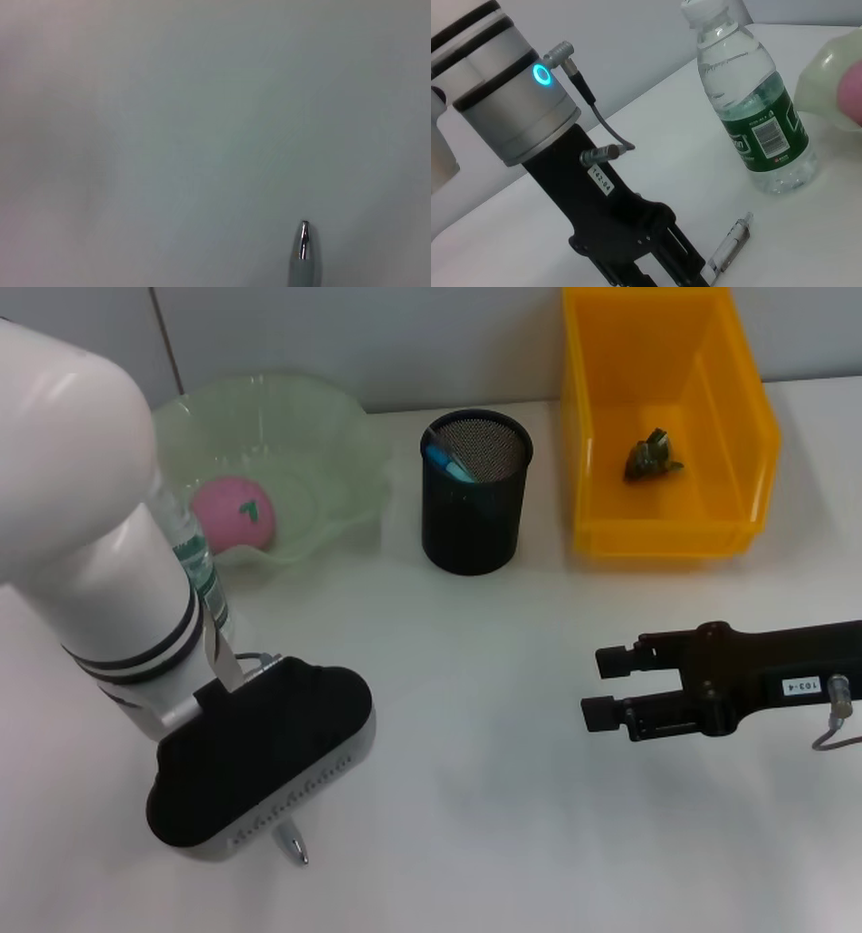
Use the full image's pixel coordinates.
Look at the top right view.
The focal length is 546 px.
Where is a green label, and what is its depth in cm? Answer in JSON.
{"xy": [770, 139], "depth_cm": 43.2}
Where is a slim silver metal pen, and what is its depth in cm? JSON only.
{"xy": [713, 273], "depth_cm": 41.1}
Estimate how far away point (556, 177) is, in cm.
33.2
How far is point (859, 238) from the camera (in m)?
0.378
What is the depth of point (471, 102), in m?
0.305
